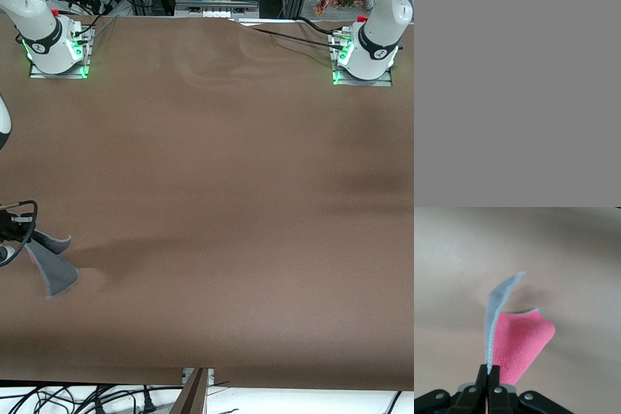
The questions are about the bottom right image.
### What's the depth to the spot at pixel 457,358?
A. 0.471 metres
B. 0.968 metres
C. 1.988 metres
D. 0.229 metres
A

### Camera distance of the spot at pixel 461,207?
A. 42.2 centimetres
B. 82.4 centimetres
A

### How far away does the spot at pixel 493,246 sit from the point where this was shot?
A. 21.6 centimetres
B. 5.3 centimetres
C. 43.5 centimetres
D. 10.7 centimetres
C

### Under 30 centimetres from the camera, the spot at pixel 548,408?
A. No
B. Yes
B

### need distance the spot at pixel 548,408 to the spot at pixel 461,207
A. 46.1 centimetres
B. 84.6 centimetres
A

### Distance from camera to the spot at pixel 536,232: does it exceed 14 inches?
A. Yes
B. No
A

